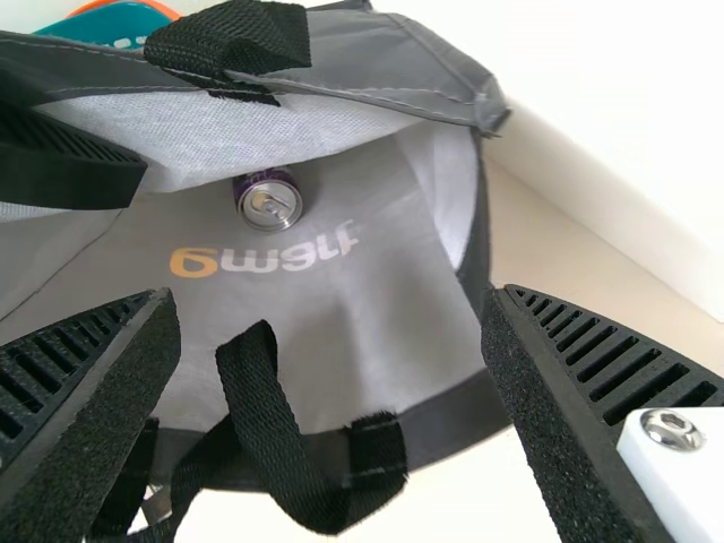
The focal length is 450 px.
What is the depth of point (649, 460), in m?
0.057
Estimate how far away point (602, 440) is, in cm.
6.5
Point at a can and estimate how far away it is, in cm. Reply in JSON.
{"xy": [269, 203], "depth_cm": 38.3}
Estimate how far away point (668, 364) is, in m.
0.076
